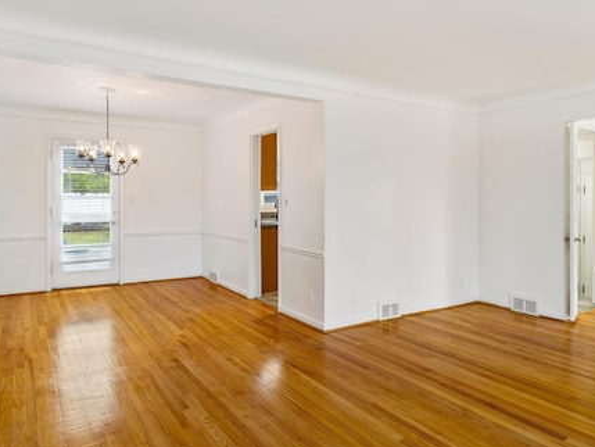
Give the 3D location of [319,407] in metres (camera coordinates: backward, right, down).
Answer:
(-3.01, 0.15, 1.20)

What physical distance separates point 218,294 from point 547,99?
16.1 feet

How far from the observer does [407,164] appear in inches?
202

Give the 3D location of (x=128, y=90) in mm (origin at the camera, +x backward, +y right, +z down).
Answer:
(-5408, -1913, -1524)

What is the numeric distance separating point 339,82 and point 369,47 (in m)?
0.98

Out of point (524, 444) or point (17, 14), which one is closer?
point (524, 444)

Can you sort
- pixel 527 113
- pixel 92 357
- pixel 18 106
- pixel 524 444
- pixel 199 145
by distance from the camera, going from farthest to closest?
pixel 199 145
pixel 18 106
pixel 527 113
pixel 92 357
pixel 524 444

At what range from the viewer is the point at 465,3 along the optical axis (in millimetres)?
2701

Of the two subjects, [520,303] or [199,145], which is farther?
[199,145]

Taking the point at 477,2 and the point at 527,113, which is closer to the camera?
the point at 477,2

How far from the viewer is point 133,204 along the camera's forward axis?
751 centimetres

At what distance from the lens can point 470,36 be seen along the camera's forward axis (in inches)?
129

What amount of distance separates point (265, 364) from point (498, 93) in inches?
153

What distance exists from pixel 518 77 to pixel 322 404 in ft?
11.7

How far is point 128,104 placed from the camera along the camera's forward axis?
6.25m

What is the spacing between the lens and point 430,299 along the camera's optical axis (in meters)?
5.40

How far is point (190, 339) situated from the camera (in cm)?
456

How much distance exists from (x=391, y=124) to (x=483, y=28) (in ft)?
6.44

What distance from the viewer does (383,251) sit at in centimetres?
502

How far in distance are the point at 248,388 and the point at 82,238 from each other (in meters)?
4.89

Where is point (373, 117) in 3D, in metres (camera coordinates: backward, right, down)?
(-4.89, 0.84, -1.17)

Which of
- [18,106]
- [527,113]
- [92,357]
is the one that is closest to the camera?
[92,357]

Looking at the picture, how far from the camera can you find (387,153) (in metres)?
5.00
